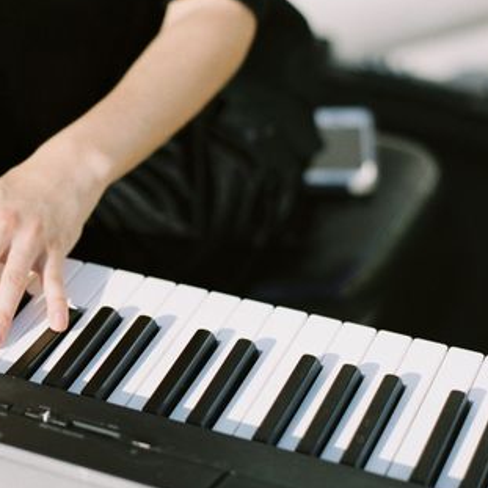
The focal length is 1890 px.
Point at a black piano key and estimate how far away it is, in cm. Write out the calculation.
Pixel: (441, 440)
Endpoints: (421, 484), (463, 393)
Size in the image = sqrt((463 - 421)^2 + (484 - 393)^2) = 100 px
Actual size: about 6.9 cm
Distance = focal length * actual size / size in the image = 1890 * 6.9 / 100 = 130.4 cm
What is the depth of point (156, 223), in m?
1.829
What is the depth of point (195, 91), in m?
1.628
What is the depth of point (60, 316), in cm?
141.1
